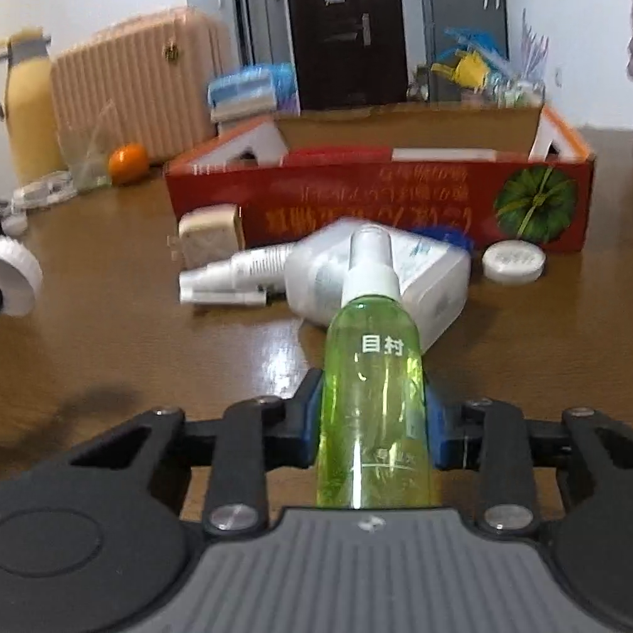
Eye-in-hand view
Query: Jaw opening for the flat white lid at [515, 260] in cm? A rough figure will do. Return JSON.
Result: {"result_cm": 4}
Query: Which object, the green spray bottle at [375, 395] or the pink suitcase at [139, 93], has more distance to the camera? Return JSON.
Result: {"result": "pink suitcase"}
Query: Give me the direct distance from the green spray bottle at [375, 395] to the yellow jug at [29, 106]. Measure in cm. A rough figure will do. Return JSON.
Result: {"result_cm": 86}
Query: distance camera the yellow jug at [29, 106]
Measure in cm. A rough figure will do. Return JSON.
Result: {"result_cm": 63}
